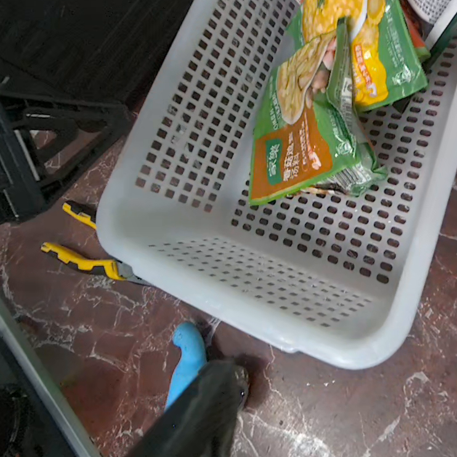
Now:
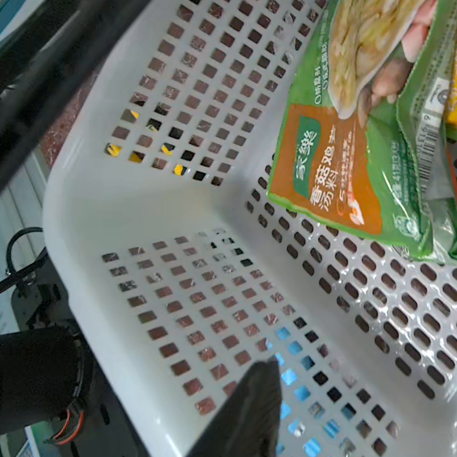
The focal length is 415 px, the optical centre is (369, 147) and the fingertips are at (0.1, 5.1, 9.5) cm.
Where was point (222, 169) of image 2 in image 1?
[210, 198]
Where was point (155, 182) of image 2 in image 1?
[169, 205]
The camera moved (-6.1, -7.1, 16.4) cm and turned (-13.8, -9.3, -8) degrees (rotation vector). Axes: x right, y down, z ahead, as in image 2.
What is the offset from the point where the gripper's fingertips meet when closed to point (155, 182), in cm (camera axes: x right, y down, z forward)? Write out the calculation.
Match in image 1: (169, 205)
Lens distortion: small, but non-square pixels can throw off triangulation
Depth by eye: about 25.9 cm
Right of the camera = (x - centre x) * depth / focal length = (155 - 369) * 25.9 / 415 = -13.4 cm
Down from the camera = (y - centre y) * depth / focal length = (182 - 147) * 25.9 / 415 = 2.2 cm
Offset = (right, down, depth) - fingertips = (-13.4, 2.2, 25.9) - (0.1, 5.1, 9.5) = (-13.5, -2.9, 16.4) cm
Between the fingers? no
